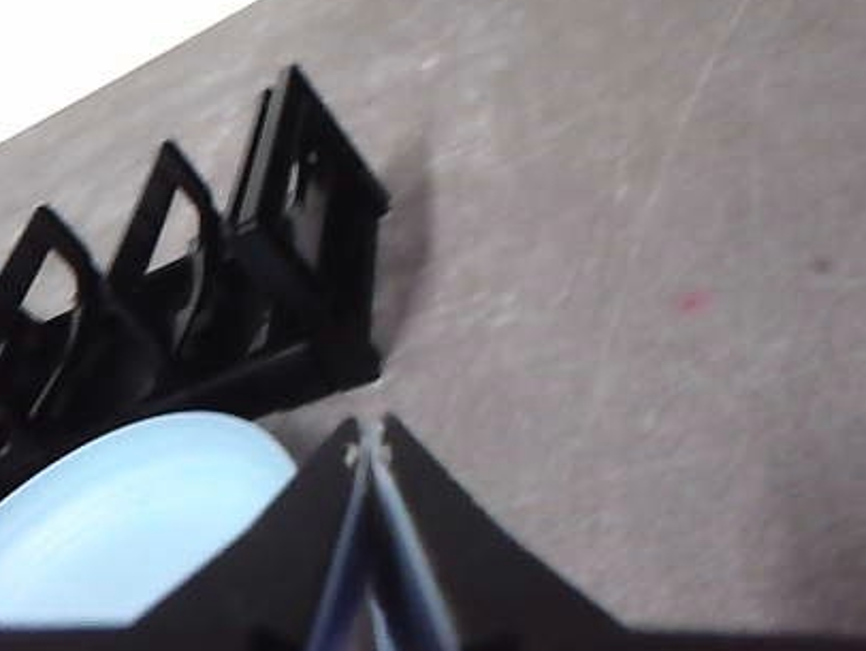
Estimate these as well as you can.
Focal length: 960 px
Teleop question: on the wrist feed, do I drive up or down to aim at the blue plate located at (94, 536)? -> down
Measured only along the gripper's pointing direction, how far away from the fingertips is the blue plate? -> about 170 mm
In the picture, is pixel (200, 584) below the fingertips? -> yes
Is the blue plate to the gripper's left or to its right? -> left
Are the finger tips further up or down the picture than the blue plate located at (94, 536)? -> up
